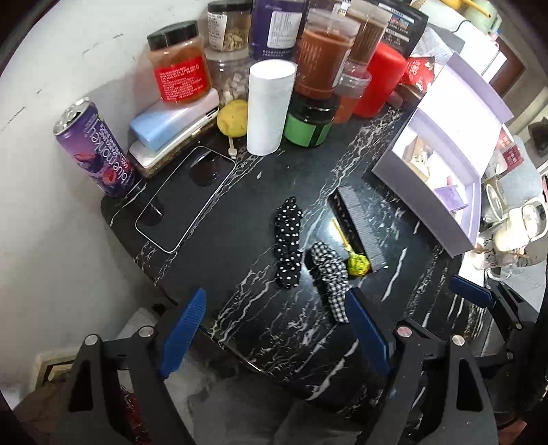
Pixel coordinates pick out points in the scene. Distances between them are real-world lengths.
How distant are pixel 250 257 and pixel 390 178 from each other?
238mm

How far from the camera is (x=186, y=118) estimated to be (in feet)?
0.734

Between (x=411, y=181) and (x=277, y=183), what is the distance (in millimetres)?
198

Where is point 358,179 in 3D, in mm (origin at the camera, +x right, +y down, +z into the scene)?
(128, -78, 290)

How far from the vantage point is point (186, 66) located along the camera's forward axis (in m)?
0.164

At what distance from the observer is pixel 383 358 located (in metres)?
0.061

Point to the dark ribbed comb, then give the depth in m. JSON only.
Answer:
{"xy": [360, 229], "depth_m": 0.242}

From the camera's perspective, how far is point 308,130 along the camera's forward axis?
0.842 ft

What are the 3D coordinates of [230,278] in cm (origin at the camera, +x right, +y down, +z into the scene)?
(-4.6, 5.2, 22.4)

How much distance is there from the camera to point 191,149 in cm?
26.4

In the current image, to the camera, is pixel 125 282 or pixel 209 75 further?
pixel 125 282

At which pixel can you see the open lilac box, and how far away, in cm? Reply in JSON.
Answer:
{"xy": [425, 202], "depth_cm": 25.7}

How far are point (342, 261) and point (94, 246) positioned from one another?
1.326 ft

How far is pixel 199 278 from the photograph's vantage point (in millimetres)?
219

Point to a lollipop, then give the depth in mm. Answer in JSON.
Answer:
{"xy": [358, 264], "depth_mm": 223}

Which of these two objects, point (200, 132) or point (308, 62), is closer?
point (308, 62)

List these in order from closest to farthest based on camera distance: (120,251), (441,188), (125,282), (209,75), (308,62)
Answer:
(308,62) → (209,75) → (441,188) → (120,251) → (125,282)

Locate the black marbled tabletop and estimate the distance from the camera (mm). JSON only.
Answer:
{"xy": [239, 212], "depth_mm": 250}

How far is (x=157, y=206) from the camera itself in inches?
9.30

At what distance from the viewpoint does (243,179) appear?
0.868 feet

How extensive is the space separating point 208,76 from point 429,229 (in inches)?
15.66

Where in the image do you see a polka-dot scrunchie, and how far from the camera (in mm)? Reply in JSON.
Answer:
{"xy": [288, 239], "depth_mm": 224}

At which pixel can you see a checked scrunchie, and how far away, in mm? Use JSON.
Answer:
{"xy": [328, 274], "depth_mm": 215}
